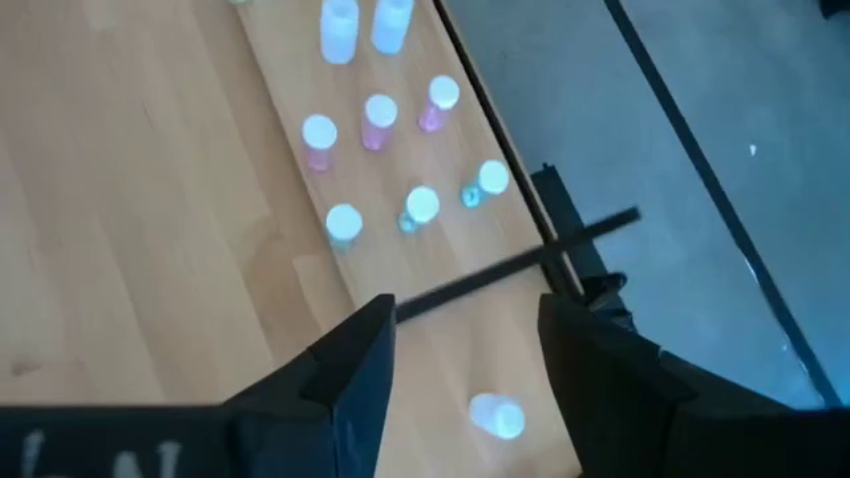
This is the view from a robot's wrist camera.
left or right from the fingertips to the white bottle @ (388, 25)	Left.
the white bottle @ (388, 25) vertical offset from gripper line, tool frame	0.097 metres up.
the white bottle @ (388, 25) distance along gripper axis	0.343 metres.
